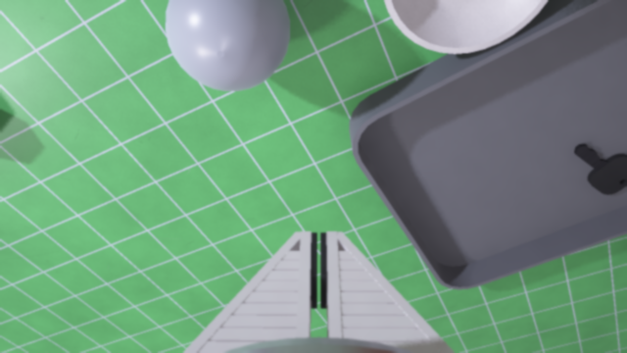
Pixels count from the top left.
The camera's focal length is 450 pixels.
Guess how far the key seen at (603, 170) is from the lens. 0.292 meters.
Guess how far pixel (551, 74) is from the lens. 0.253 meters.
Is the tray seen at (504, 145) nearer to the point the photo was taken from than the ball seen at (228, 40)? No.
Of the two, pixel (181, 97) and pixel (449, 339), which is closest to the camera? Pixel (181, 97).
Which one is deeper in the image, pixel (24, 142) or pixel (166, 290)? Pixel (166, 290).
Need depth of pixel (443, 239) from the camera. 0.335 meters.
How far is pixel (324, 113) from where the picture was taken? 0.270 meters.
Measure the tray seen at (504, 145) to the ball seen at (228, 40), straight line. 0.188 meters.
